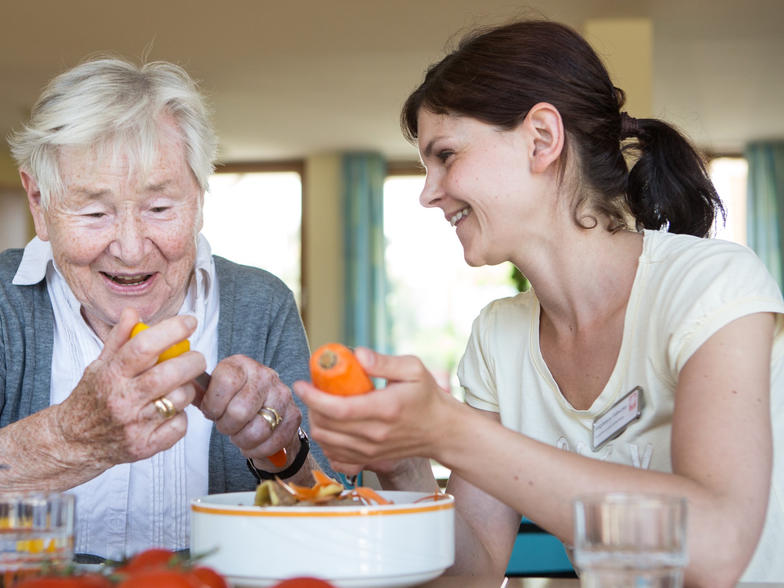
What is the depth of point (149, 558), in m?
0.867
